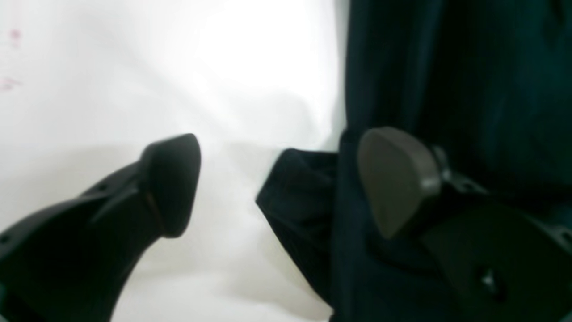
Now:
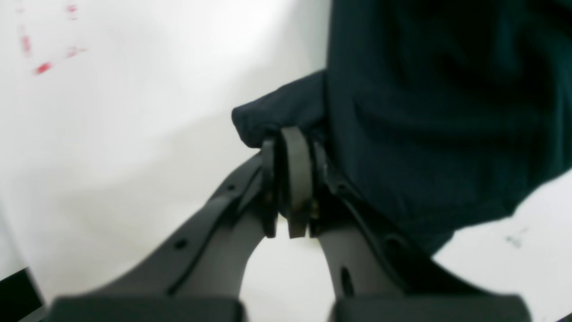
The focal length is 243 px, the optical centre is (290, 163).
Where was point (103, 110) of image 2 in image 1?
[29, 156]
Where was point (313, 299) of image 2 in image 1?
out of view
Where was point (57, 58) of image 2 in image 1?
out of view
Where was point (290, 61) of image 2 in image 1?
[270, 132]
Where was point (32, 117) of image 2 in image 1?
out of view
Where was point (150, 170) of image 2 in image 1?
hidden
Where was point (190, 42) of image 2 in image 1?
[153, 94]
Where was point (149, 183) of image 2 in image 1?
hidden
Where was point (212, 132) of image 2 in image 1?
hidden
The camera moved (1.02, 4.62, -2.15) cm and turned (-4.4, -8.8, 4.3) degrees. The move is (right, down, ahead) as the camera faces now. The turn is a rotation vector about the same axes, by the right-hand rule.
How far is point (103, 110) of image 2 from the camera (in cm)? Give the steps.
In image 1: (29, 156)
Lens distortion: too large to triangulate
Depth by eye ≈ 24.1 cm
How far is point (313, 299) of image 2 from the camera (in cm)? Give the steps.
In image 1: out of view, so can't triangulate
Depth by eye ≈ 22.8 cm
